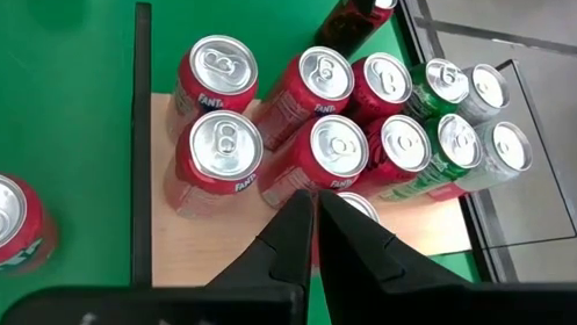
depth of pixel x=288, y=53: 0.53 metres
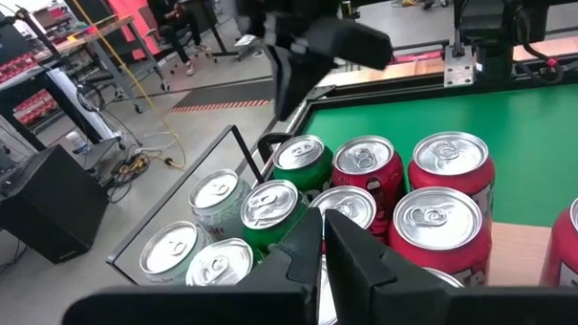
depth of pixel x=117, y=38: 4.29 metres
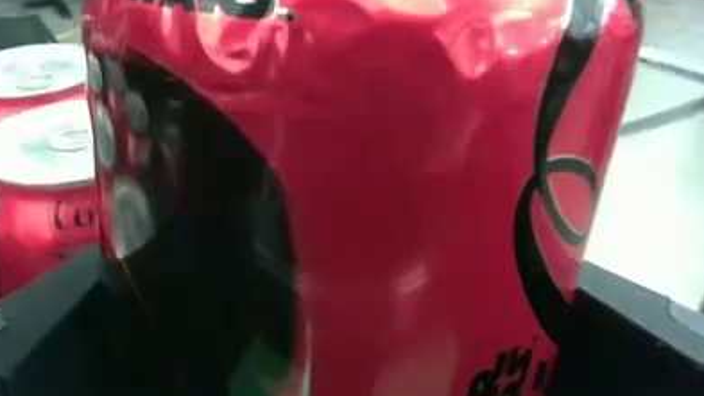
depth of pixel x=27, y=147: 0.16 metres
